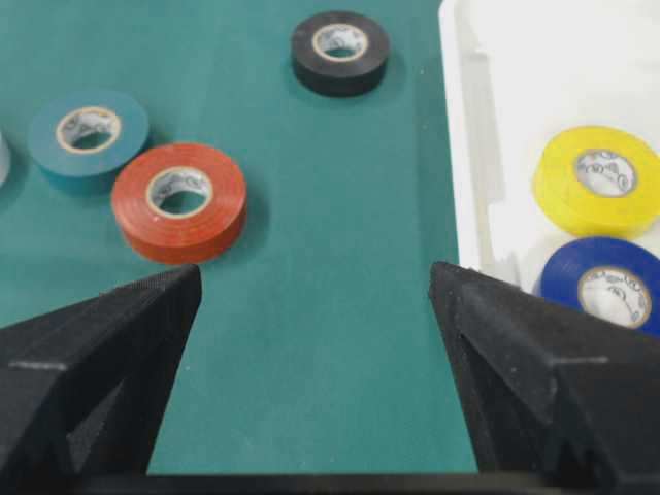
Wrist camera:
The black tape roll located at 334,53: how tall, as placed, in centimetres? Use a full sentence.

The black tape roll located at 334,53 stands 1.8 cm high.

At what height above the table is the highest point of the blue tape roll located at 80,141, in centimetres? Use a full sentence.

The top of the blue tape roll located at 80,141 is 1.6 cm above the table.

